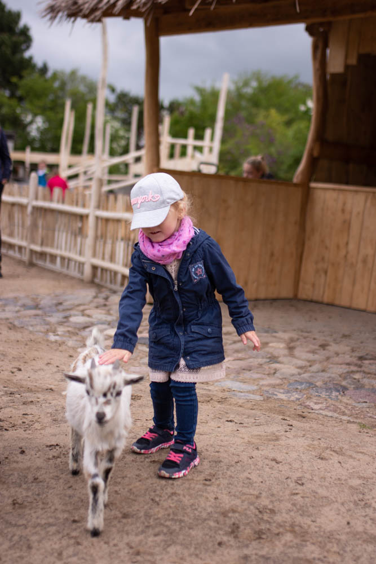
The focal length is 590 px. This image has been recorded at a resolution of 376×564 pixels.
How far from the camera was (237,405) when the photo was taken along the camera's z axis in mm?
4098

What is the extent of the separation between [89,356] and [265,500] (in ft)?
3.53

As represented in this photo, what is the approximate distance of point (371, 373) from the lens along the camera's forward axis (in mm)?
5043

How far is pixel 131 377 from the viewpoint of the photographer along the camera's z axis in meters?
2.48

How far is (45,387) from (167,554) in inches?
88.0

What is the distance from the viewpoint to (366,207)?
24.2ft

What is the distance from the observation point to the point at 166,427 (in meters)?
3.32

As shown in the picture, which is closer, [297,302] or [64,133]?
[297,302]

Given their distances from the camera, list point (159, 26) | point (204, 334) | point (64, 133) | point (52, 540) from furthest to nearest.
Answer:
point (64, 133) > point (159, 26) > point (204, 334) > point (52, 540)

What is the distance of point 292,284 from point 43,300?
11.1ft

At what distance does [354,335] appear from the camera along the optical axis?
6352 mm

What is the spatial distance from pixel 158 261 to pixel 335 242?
5.22 m

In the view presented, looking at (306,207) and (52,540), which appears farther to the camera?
(306,207)

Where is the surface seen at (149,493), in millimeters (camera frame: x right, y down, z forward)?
(-182, 1001, 2775)

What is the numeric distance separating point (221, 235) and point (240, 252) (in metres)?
0.39

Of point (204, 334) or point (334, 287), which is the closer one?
point (204, 334)

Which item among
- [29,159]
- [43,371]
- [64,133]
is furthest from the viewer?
[29,159]

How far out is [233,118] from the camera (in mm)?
41094

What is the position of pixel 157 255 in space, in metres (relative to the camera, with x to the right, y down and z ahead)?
(-0.15, -0.13, 2.90)

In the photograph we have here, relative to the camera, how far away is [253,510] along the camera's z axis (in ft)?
8.72

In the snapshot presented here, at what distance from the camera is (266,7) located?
675 cm

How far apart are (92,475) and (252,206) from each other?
5566mm

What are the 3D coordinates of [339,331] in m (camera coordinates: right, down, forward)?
(1.67, 0.55, 6.46)
